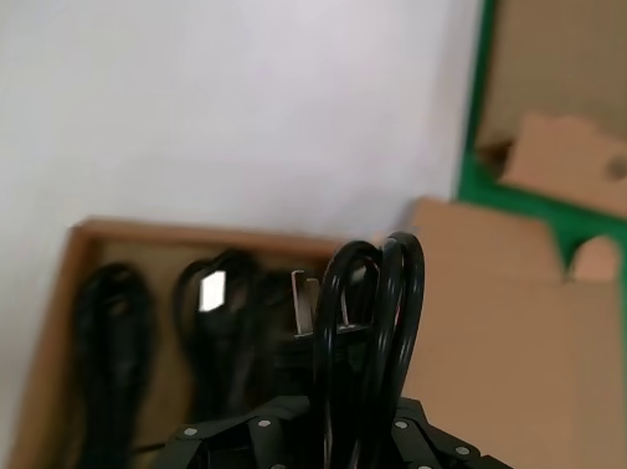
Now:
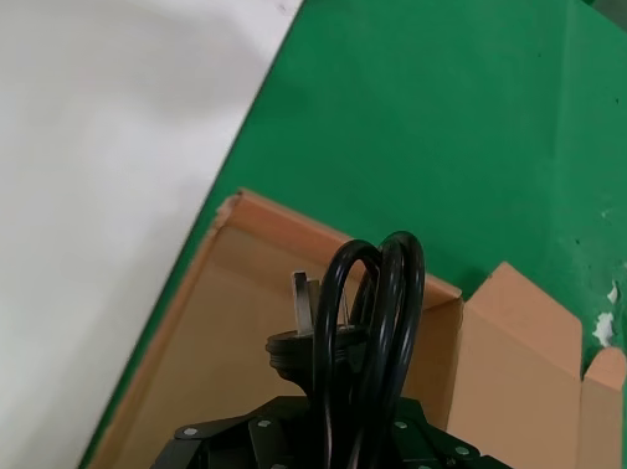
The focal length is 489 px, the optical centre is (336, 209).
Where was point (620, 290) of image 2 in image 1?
out of view
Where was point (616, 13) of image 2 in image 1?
out of view
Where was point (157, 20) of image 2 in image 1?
out of view
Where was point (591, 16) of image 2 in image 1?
out of view
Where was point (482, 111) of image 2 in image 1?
out of view
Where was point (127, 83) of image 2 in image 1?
out of view
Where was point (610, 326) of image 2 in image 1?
out of view
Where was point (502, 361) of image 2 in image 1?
out of view
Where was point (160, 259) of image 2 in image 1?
out of view
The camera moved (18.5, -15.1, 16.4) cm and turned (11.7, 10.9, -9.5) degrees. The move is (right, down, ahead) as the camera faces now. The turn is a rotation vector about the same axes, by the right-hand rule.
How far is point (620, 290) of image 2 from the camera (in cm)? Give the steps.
Match in image 1: out of view, so can't triangulate
Depth: about 49.2 cm
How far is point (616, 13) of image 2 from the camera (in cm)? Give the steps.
Match in image 1: out of view, so can't triangulate
Depth: about 226.3 cm
